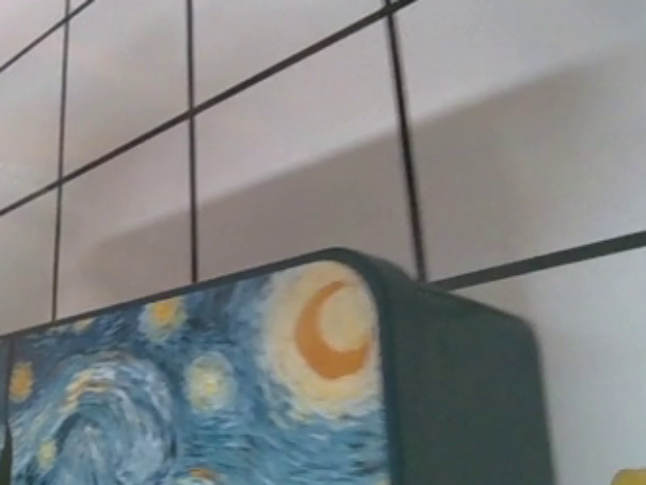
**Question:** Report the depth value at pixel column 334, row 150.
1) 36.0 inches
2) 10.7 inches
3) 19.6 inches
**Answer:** 2

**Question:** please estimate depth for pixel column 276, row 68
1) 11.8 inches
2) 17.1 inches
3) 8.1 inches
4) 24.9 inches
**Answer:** 1

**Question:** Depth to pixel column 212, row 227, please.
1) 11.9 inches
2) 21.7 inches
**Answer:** 1

